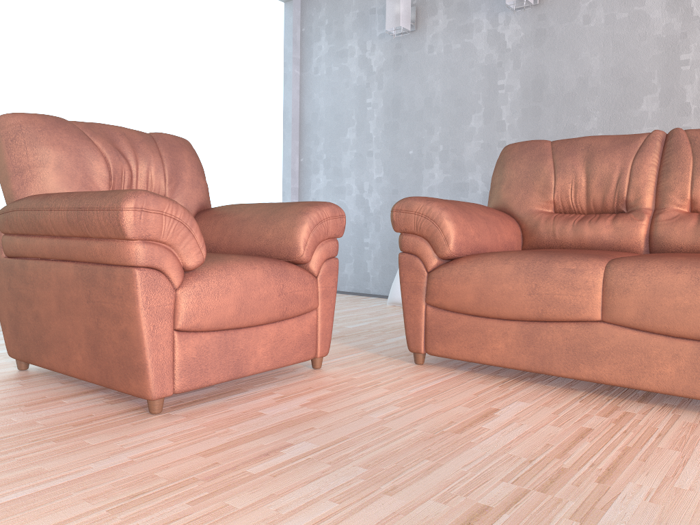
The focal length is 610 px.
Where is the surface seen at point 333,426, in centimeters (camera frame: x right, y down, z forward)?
(-4, 44, 162)

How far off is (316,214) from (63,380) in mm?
1026

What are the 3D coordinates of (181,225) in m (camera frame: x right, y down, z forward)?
(-0.47, -0.10, 1.69)

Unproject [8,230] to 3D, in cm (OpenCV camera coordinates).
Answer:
(-110, -10, 196)

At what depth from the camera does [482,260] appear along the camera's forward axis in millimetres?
2160

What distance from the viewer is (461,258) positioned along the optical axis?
88.6 inches

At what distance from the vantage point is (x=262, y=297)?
1933 millimetres

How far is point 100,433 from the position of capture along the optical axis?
60.7 inches

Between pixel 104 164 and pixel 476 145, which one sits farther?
pixel 476 145

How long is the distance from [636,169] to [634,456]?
1441mm

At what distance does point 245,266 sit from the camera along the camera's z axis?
75.3 inches

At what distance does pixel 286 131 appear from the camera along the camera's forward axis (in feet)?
16.3

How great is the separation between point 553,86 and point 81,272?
3.02 metres

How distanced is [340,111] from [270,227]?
2.74 meters

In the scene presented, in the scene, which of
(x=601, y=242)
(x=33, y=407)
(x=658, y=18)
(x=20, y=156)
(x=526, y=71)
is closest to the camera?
(x=33, y=407)

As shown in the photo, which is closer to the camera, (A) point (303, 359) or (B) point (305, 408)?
(B) point (305, 408)

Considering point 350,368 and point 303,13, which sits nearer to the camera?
point 350,368

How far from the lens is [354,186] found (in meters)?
4.66

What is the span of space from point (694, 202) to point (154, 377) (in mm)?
2072

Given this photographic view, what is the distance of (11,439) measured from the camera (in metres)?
1.48

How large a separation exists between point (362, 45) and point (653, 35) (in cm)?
203

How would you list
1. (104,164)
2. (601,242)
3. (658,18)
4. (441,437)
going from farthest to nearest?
(658,18) → (601,242) → (104,164) → (441,437)

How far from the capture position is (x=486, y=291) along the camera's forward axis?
83.4 inches
